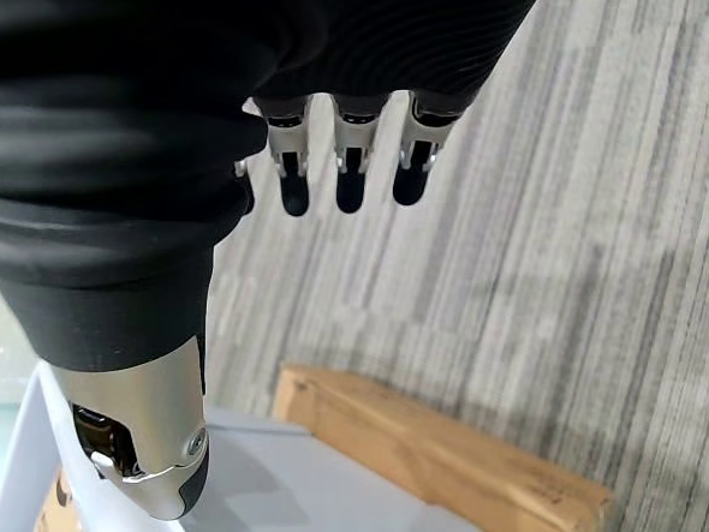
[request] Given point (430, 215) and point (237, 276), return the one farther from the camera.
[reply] Point (237, 276) is further away.
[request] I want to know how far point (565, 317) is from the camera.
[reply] I'd say 44.9 cm.
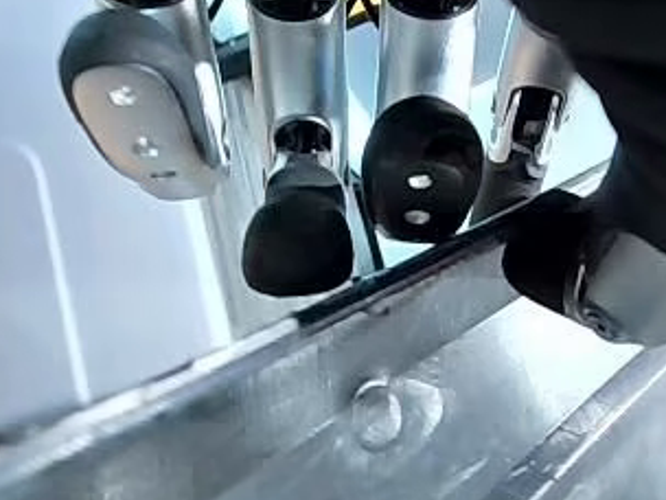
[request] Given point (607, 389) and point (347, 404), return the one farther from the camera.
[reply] Point (607, 389) is further away.
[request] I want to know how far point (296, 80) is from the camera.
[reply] I'd say 13.8 cm.
